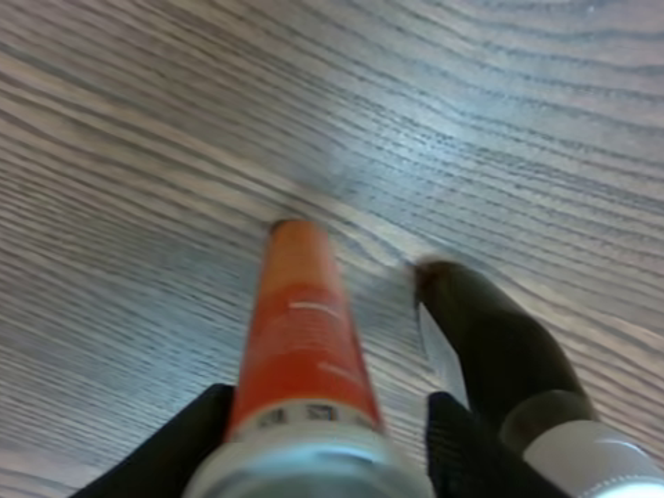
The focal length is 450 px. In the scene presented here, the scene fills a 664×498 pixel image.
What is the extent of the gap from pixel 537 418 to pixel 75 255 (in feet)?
0.570

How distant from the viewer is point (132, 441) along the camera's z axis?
0.673 ft

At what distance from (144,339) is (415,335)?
0.118 m

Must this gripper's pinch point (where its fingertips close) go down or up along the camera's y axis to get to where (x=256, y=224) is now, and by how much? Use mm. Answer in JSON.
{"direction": "up", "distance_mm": 44}

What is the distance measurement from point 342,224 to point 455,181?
0.049 meters

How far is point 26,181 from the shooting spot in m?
0.171

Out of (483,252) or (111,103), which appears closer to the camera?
(111,103)

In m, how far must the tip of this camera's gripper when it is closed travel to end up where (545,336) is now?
0.081

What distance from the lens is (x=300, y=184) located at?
0.178 metres

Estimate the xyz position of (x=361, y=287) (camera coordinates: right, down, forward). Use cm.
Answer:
(1.3, 1.6, 19.1)

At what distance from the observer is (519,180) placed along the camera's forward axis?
0.183 m

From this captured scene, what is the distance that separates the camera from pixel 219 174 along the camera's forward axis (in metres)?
0.175

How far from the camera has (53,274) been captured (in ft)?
0.596

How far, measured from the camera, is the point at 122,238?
0.179 m

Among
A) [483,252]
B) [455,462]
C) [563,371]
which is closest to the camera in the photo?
[455,462]

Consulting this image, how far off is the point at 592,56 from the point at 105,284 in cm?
21.3

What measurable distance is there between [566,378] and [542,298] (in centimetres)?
8.0

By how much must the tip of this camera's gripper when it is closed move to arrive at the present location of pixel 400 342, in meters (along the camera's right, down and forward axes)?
(0.032, 0.007, 0.105)

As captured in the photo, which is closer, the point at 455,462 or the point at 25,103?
the point at 455,462

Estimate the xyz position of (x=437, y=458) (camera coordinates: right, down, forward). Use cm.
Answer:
(2.0, 4.0, 8.6)

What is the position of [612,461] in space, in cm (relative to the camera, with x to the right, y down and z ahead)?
(5.9, 4.4, 9.3)

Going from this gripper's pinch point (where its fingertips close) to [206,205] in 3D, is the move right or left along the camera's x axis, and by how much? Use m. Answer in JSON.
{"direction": "left", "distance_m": 0.048}

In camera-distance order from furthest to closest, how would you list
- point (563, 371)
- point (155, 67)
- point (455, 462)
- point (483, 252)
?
1. point (483, 252)
2. point (155, 67)
3. point (563, 371)
4. point (455, 462)

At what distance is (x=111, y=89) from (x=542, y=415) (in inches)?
6.90

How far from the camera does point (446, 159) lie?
0.586ft

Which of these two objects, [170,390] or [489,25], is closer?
[489,25]

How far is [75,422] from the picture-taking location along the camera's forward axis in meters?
0.201
